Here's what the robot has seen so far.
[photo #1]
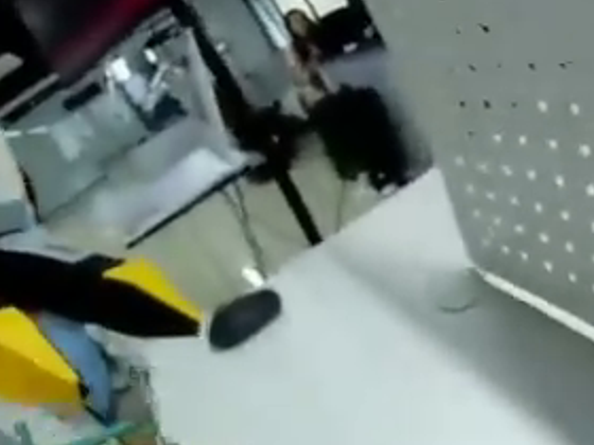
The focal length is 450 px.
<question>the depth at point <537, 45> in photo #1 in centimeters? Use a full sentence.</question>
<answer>Seen from the camera, point <537, 45> in photo #1 lies at a depth of 22 cm.</answer>
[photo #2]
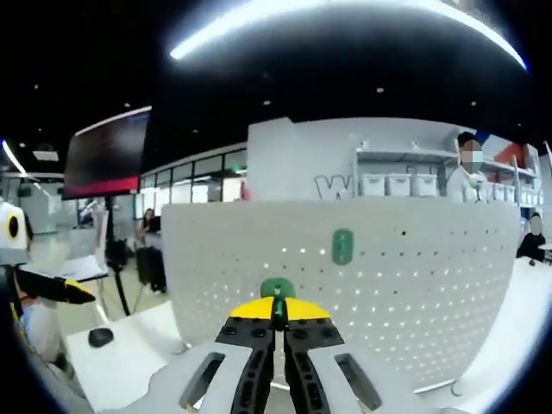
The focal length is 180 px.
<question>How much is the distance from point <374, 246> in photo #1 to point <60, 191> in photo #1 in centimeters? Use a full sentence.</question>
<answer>Point <374, 246> in photo #1 and point <60, 191> in photo #1 are 512 cm apart.</answer>
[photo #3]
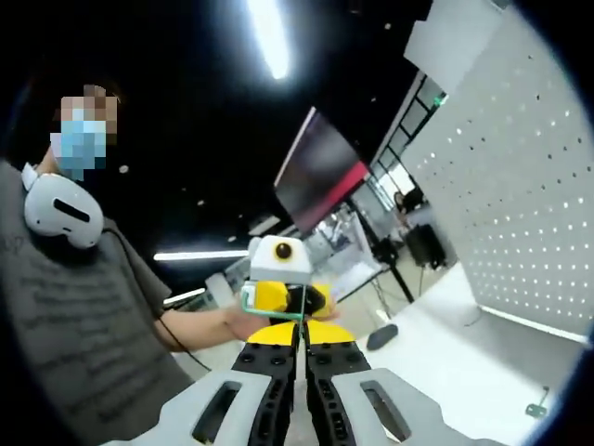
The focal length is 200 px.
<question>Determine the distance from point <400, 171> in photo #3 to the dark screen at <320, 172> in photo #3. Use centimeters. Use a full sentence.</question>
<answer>The estimated distance from the dark screen at <320, 172> in photo #3 to point <400, 171> in photo #3 is 485 cm.</answer>
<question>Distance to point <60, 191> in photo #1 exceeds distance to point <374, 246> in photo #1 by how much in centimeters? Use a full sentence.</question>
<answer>Relative to point <374, 246> in photo #1, point <60, 191> in photo #1 is further back by 422 cm.</answer>
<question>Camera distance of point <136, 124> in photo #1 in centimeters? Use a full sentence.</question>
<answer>Point <136, 124> in photo #1 appears at a camera distance of 485 cm.</answer>
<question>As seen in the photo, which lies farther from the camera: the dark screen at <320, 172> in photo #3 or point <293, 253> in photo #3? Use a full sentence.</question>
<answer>Of the dark screen at <320, 172> in photo #3 and point <293, 253> in photo #3, the camera is farther from the dark screen at <320, 172> in photo #3.</answer>
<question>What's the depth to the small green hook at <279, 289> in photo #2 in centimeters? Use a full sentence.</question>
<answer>The small green hook at <279, 289> in photo #2 appears at a camera distance of 12 cm.</answer>
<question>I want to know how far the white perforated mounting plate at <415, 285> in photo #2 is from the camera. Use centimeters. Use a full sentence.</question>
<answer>The depth of the white perforated mounting plate at <415, 285> in photo #2 is 17 cm.</answer>
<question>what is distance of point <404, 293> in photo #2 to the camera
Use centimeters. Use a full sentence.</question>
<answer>Point <404, 293> in photo #2 appears at a camera distance of 18 cm.</answer>
